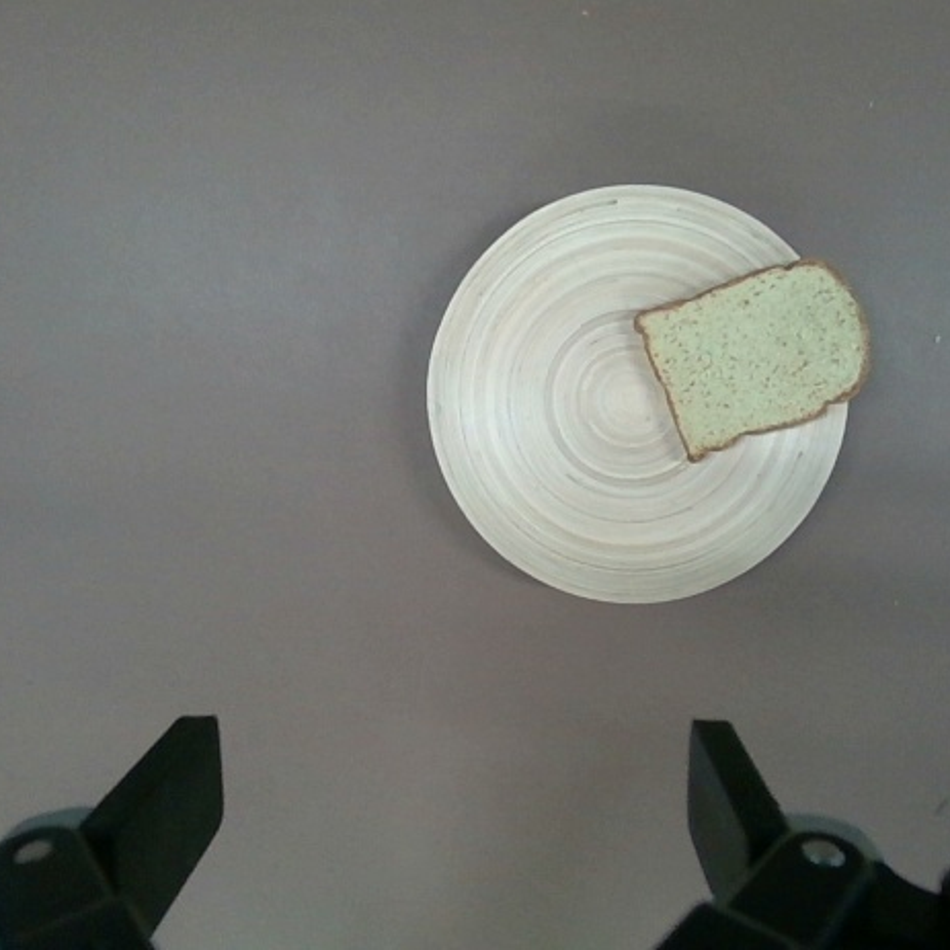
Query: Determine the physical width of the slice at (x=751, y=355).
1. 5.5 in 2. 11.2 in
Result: 1.
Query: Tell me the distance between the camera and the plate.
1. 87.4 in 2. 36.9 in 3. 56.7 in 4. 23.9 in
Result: 4.
